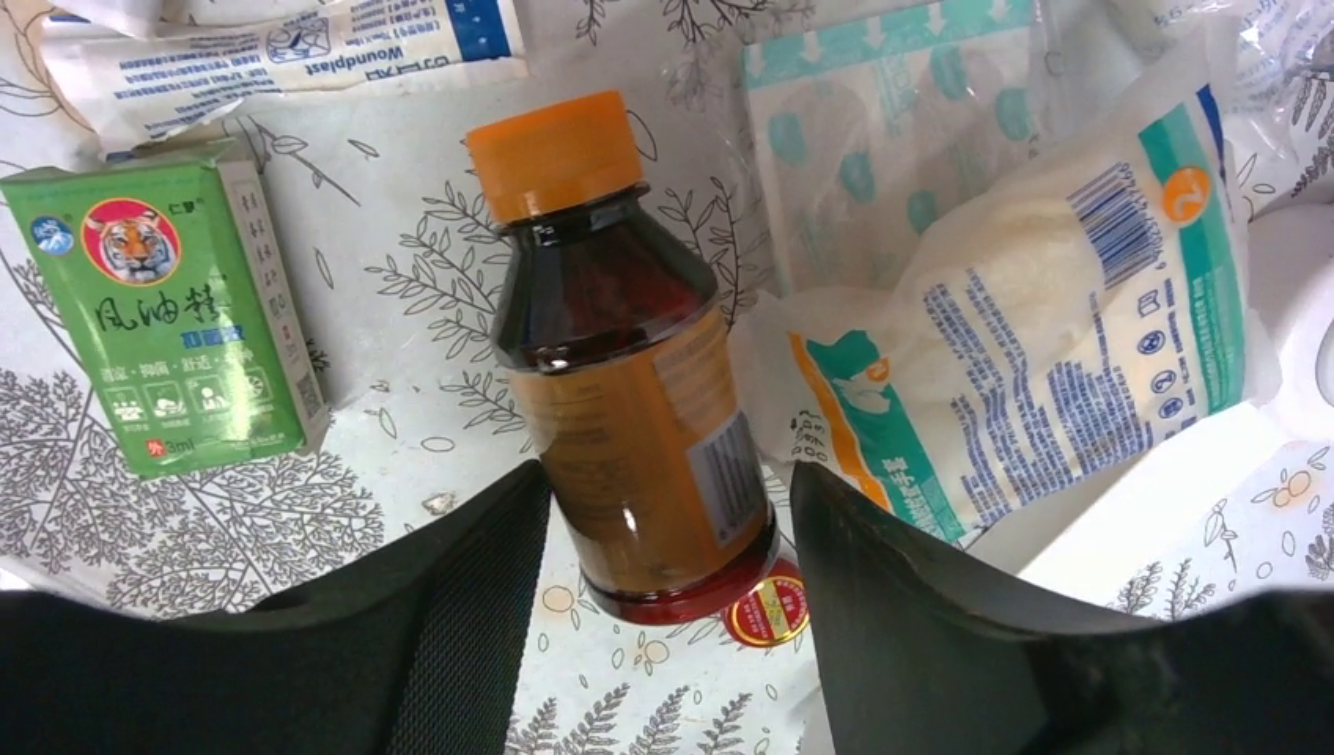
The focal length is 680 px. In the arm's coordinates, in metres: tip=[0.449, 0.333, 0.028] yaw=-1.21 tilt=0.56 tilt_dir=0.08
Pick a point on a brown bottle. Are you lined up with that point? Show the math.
Brown bottle: at (628, 394)
Going straight down, the gripper lands at: (669, 468)
Gap right in the image: about -0.012 m
Gap up in the image: about 0.029 m
Image right, in the arm's axes = (cos(yaw), sin(yaw)) = (cos(-1.21), sin(-1.21)) = (0.353, -0.936)
Image up, in the arm's axes = (-sin(yaw), cos(yaw)) = (0.936, 0.353)
Move = gap right * image right + gap up * image up = -0.012 * (0.353, -0.936) + 0.029 * (0.936, 0.353) = (0.023, 0.021) m
Target = tip + move = (0.449, 0.333) + (0.023, 0.021) = (0.472, 0.354) m
Distance to move = sqrt(0.023^2 + 0.021^2) = 0.031 m
Lined up (within 0.02 m)? 0.031 >= 0.02, so no
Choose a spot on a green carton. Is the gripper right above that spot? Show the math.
Green carton: at (158, 313)
Going straight down, the gripper lands at: (669, 468)
Gap right in the image: about -0.093 m
Gap up in the image: about 0.038 m
Image right, in the arm's axes = (cos(yaw), sin(yaw)) = (cos(-1.21), sin(-1.21)) = (0.353, -0.936)
Image up, in the arm's axes = (-sin(yaw), cos(yaw)) = (0.936, 0.353)
Move = gap right * image right + gap up * image up = -0.093 * (0.353, -0.936) + 0.038 * (0.936, 0.353) = (0.003, 0.100) m
Target = tip + move = (0.449, 0.333) + (0.003, 0.100) = (0.452, 0.433) m
Distance to move = sqrt(0.003^2 + 0.100^2) = 0.100 m
Lined up (within 0.02 m)? 0.100 >= 0.02, so no
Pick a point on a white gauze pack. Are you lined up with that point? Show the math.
White gauze pack: at (1040, 313)
Going straight down, the gripper lands at: (669, 468)
Gap right in the image: about 0.068 m
Gap up in the image: about 0.036 m
Image right, in the arm's axes = (cos(yaw), sin(yaw)) = (cos(-1.21), sin(-1.21)) = (0.353, -0.936)
Image up, in the arm's axes = (-sin(yaw), cos(yaw)) = (0.936, 0.353)
Move = gap right * image right + gap up * image up = 0.068 * (0.353, -0.936) + 0.036 * (0.936, 0.353) = (0.058, -0.051) m
Target = tip + move = (0.449, 0.333) + (0.058, -0.051) = (0.507, 0.282) m
Distance to move = sqrt(0.058^2 + (-0.051)^2) = 0.077 m
Lined up (within 0.02 m)? 0.077 >= 0.02, so no
